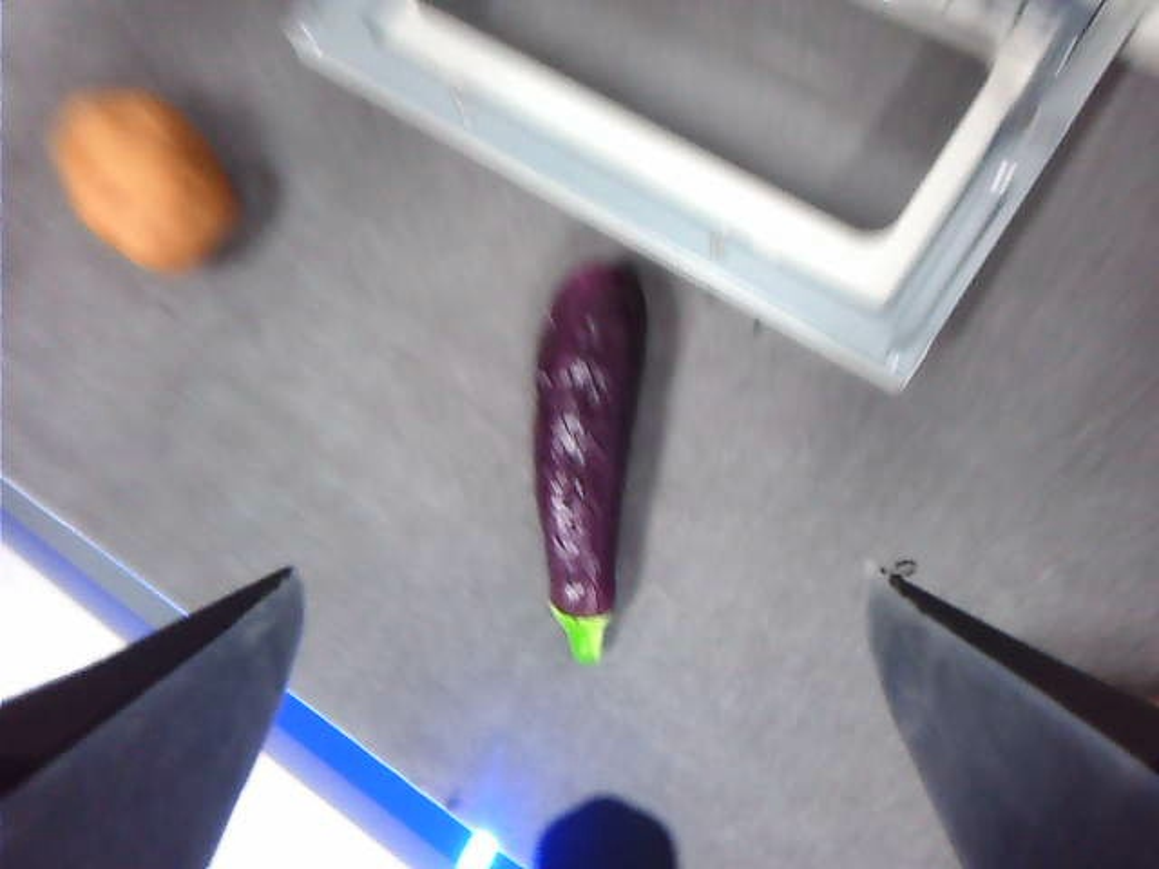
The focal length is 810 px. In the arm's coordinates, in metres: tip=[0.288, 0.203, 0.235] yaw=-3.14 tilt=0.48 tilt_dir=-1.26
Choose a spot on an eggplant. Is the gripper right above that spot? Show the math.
Eggplant: at (589, 455)
Where the gripper would land: (669, 535)
Gap right in the image ≈ -0.029 m
Gap up in the image ≈ 0.032 m
Image right, in the arm's axes = (cos(yaw), sin(yaw)) = (cos(-3.14), sin(-3.14)) = (-1.000, -0.002)
Image up, in the arm's axes = (-sin(yaw), cos(yaw)) = (0.002, -1.000)
Move = gap right · image right + gap up · image up = -0.029 · (-1.000, -0.002) + 0.032 · (0.002, -1.000) = (0.029, -0.032) m
Target = tip + move = (0.288, 0.203) + (0.029, -0.032) = (0.317, 0.171) m
Distance to move = √(0.029² + (-0.032)²) = 0.043 m
Lined up (within 0.02 m)? 0.043 ≥ 0.02, so no
